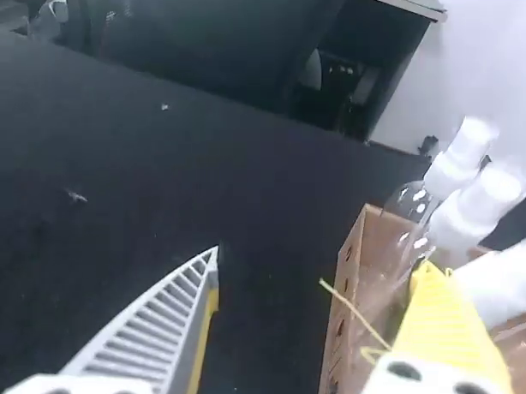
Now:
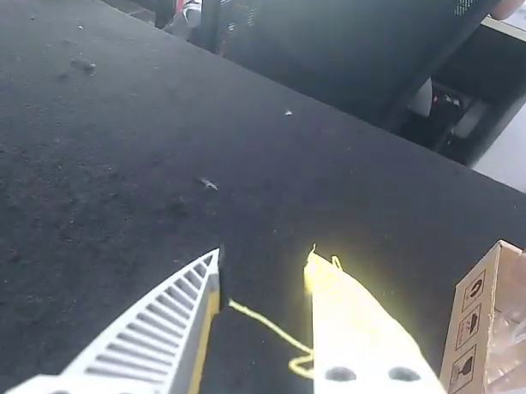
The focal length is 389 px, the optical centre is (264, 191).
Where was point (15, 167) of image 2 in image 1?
out of view
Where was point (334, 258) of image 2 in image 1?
hidden
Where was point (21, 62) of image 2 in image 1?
out of view
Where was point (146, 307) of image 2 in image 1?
on the gripper
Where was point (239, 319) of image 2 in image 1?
hidden
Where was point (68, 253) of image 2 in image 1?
out of view
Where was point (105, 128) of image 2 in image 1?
out of view
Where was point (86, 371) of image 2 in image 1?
on the gripper
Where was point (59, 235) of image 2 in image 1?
out of view
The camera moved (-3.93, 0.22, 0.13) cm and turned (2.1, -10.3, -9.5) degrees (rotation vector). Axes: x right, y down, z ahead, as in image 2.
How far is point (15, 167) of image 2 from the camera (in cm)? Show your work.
Match in image 1: out of view, so can't triangulate
Depth ≈ 25.9 cm
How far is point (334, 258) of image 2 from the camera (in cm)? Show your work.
Match in image 1: hidden, so can't triangulate
Depth ≈ 27.6 cm
